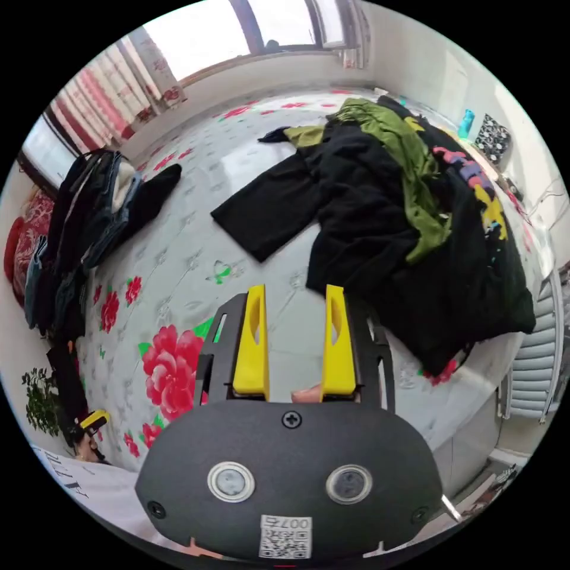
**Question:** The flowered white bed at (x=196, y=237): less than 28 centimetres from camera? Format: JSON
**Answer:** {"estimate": false}

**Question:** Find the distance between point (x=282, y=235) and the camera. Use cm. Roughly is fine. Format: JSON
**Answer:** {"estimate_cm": 32}

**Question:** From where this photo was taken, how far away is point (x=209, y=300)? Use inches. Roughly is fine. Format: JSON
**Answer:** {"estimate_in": 12}

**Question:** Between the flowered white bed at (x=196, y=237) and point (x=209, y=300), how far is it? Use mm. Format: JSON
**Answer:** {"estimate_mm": 182}

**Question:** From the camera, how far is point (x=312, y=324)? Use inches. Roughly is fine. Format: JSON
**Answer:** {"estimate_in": 11}

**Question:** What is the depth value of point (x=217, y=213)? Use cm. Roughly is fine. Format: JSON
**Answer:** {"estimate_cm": 37}

